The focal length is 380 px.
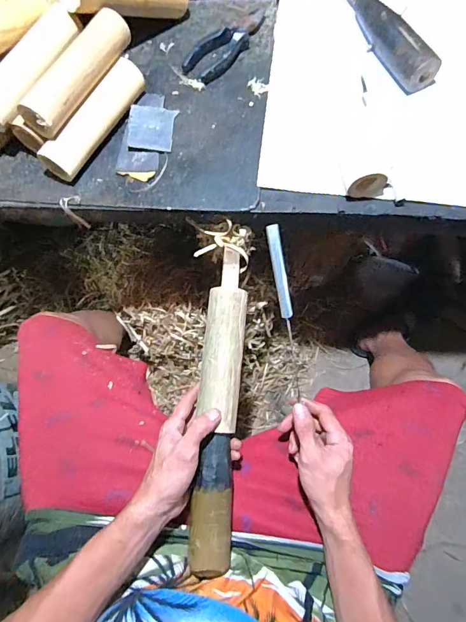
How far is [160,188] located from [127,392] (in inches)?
11.31

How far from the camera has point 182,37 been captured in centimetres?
59.5

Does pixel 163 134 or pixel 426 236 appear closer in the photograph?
pixel 163 134

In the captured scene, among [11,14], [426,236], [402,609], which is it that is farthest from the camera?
[426,236]

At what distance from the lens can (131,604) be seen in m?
0.38

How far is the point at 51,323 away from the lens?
1.915ft

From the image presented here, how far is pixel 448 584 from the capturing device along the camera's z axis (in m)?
0.89

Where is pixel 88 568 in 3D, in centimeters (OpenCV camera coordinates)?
(-14.5, 25.6, 38.3)

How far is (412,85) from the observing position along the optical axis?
1.733ft

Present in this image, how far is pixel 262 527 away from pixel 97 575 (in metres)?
0.20

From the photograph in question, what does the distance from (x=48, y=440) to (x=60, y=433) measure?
19 millimetres

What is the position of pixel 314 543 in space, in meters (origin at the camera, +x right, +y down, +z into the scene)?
(0.099, 0.281, 0.464)

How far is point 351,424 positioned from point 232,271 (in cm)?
26.3

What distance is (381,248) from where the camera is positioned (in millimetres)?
1048

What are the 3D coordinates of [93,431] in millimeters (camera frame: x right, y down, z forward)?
(-187, 162, 516)

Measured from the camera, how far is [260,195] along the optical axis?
0.51 metres

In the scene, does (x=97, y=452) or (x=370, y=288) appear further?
(x=370, y=288)

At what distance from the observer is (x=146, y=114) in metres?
0.54

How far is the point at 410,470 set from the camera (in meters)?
0.50

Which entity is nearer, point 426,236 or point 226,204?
point 226,204

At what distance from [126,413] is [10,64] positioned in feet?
1.56

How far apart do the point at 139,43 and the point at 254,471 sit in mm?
657

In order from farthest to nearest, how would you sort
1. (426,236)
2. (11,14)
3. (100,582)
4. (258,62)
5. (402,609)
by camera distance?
(426,236) → (402,609) → (258,62) → (11,14) → (100,582)
